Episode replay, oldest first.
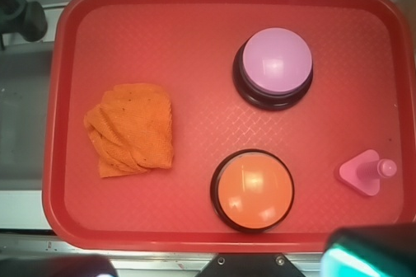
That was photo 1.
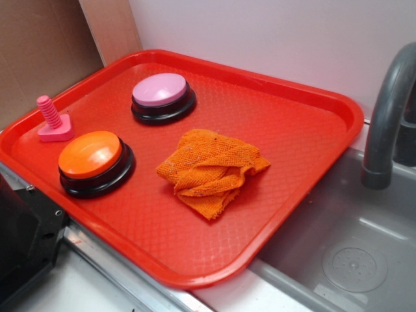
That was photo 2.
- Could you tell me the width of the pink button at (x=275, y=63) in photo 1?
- 2.7 inches
